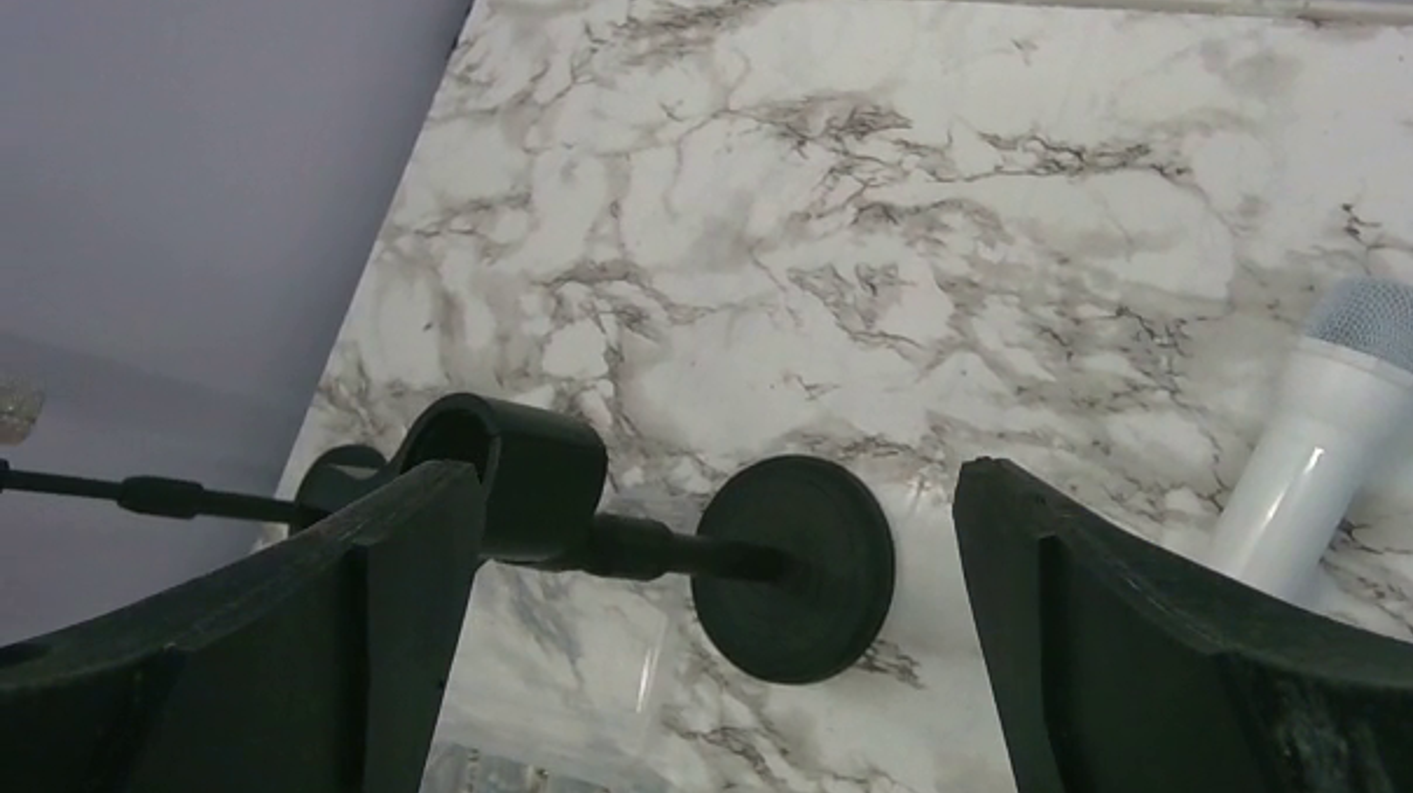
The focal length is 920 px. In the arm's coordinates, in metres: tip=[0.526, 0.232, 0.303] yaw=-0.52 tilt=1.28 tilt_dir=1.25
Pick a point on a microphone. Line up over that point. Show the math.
Microphone: at (1369, 354)
Spot straight below the gripper: (1115, 605)
Offset right in the image: about 0.103 m
Offset up in the image: about 0.070 m
Image right, in the arm's axes = (cos(yaw), sin(yaw)) = (cos(-0.52), sin(-0.52)) = (0.868, -0.497)
Image up, in the arm's axes = (-sin(yaw), cos(yaw)) = (0.497, 0.868)
Move = offset right * image right + offset up * image up = 0.103 * (0.868, -0.497) + 0.070 * (0.497, 0.868) = (0.124, 0.010) m
New position = tip + move = (0.526, 0.232) + (0.124, 0.010) = (0.650, 0.242) m
Distance to move = sqrt(0.124^2 + 0.010^2) = 0.124 m
Already lined up (within 0.02 m)? 0.124 >= 0.02, so no
